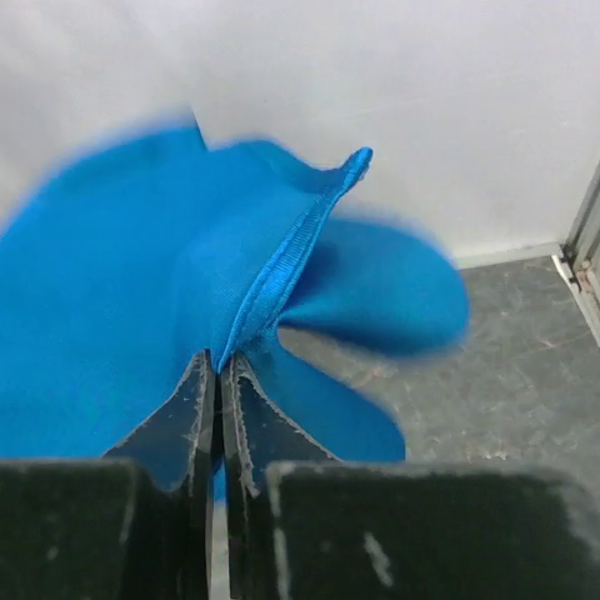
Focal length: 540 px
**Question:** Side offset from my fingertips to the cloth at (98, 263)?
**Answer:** 50 mm to the left

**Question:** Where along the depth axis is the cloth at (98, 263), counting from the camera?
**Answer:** Around 218 mm

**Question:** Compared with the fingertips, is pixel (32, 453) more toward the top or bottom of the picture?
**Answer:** Bottom

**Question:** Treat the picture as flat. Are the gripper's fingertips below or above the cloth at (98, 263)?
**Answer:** Below

